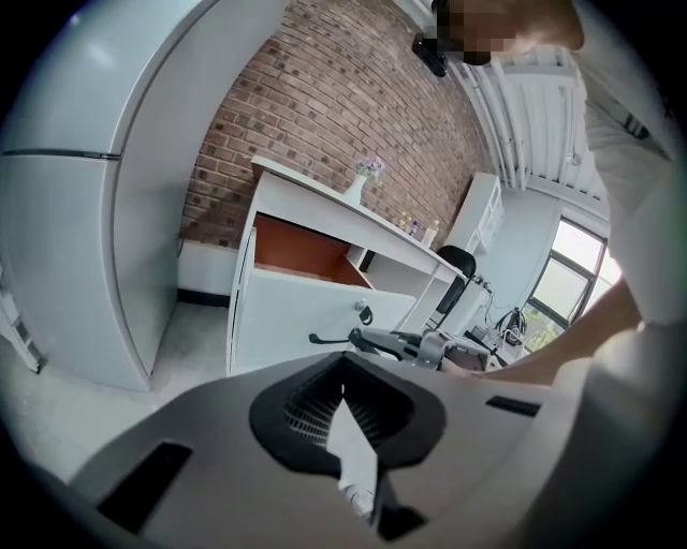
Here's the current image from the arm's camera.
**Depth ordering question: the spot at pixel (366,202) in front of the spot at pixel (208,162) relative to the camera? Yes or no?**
no

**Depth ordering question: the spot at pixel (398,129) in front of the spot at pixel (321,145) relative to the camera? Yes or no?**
no

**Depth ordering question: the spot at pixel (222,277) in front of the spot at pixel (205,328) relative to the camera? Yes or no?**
no

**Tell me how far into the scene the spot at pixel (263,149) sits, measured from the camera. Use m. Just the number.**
0.603

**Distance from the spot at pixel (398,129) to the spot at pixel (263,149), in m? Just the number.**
0.865

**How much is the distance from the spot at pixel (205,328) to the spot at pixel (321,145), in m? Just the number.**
1.098

